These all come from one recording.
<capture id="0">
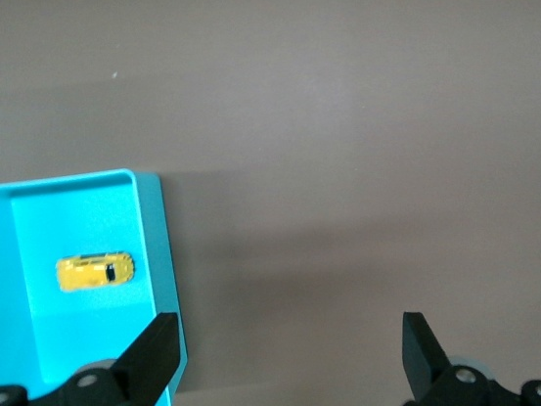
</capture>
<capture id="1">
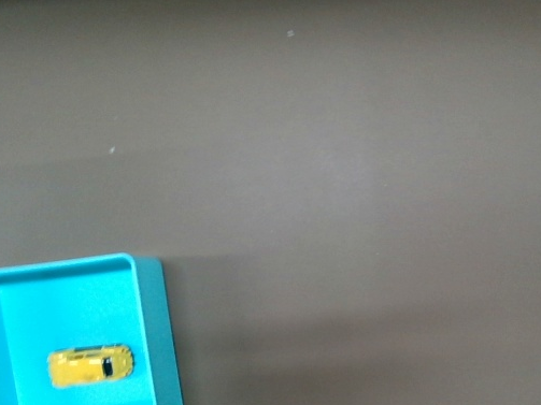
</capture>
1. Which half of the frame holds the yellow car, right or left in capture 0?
left
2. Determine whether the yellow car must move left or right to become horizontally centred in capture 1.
right
